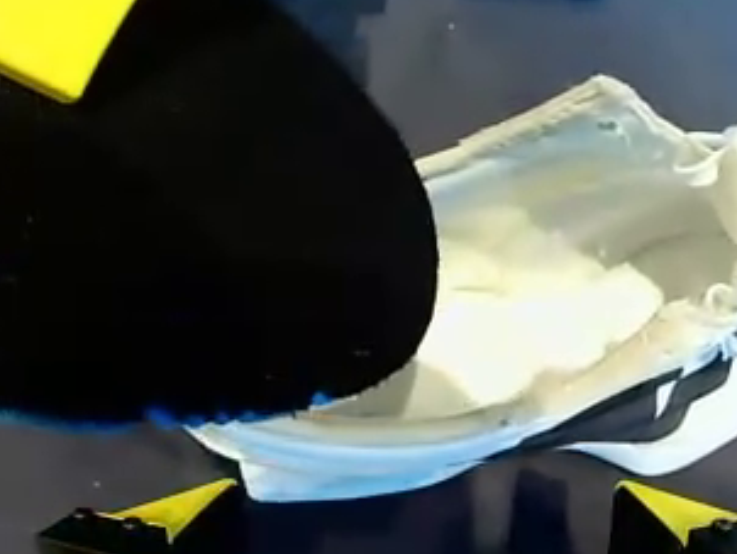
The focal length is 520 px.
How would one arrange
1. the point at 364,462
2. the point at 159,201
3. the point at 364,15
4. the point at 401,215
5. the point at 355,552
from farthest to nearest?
1. the point at 364,15
2. the point at 355,552
3. the point at 364,462
4. the point at 401,215
5. the point at 159,201

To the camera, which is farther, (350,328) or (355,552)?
(355,552)

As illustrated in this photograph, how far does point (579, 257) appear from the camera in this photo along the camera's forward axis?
187mm

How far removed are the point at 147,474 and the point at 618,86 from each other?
8.11 inches

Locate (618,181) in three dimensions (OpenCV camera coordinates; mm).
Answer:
(72, -28, 136)

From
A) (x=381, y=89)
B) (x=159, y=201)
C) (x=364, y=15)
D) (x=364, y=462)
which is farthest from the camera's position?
(x=364, y=15)

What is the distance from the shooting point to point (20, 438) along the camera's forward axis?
0.187 meters

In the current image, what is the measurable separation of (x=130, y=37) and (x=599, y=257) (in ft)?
0.590

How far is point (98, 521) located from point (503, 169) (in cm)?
12.3

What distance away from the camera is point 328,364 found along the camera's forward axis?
7.0cm

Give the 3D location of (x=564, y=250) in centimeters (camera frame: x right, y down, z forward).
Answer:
(7.3, -1.0, 18.2)

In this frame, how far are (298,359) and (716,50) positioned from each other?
1.256ft

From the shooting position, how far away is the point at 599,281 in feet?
0.621

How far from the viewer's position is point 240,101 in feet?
0.233

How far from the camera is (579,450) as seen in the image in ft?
0.599

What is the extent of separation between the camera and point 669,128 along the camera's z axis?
0.359 ft

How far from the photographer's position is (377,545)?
6.76 inches

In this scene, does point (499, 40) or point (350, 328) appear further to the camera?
point (499, 40)

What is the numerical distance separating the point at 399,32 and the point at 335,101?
0.745 feet

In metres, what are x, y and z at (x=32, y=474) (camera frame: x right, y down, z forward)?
(-0.151, 0.084, 0.180)

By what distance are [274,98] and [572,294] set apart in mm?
149

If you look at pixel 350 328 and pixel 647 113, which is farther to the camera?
pixel 647 113

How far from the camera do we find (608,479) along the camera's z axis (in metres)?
0.178
